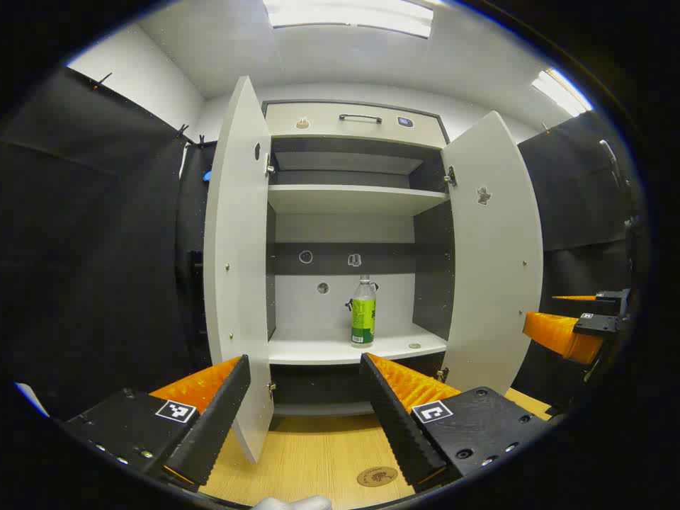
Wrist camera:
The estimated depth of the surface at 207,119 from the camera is 118.3 cm.
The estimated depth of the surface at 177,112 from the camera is 93.8 cm.
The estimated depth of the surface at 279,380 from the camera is 59.3 cm.
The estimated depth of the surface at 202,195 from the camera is 87.7 cm.
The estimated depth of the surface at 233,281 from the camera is 24.3 cm.
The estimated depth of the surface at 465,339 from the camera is 43.1 cm.
